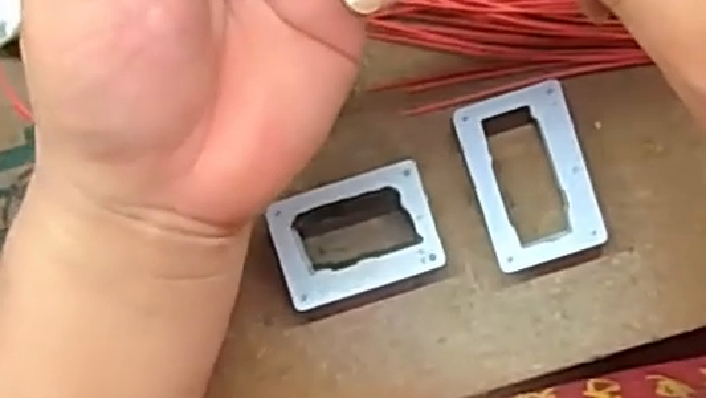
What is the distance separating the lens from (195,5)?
22.6cm

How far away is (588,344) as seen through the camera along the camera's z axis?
34.2 cm

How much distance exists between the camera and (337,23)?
0.247 m

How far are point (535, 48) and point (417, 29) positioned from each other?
44 mm

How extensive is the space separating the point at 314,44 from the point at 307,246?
0.372 ft

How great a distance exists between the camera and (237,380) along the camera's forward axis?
355mm

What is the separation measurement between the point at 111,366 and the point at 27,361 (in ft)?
0.074

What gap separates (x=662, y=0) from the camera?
0.736ft

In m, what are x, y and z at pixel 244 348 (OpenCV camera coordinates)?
(-0.040, 0.055, 0.352)

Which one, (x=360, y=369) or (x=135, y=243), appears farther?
(x=360, y=369)

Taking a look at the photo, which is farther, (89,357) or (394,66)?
(394,66)

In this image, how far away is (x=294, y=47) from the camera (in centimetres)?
24.5

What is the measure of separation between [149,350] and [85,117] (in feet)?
0.264

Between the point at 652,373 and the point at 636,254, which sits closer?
the point at 636,254

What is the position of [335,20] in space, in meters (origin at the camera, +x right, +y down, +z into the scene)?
(-0.005, -0.048, 0.247)

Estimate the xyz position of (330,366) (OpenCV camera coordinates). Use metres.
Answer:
(-0.008, 0.062, 0.350)

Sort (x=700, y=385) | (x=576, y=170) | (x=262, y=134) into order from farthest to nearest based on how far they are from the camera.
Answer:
(x=700, y=385), (x=576, y=170), (x=262, y=134)

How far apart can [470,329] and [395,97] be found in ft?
0.296

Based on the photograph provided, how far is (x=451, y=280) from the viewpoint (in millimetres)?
345

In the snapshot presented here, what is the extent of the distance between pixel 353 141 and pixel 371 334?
0.238 feet

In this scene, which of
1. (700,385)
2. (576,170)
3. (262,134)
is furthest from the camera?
(700,385)

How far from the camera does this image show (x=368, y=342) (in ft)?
1.144

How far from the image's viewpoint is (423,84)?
0.340 metres
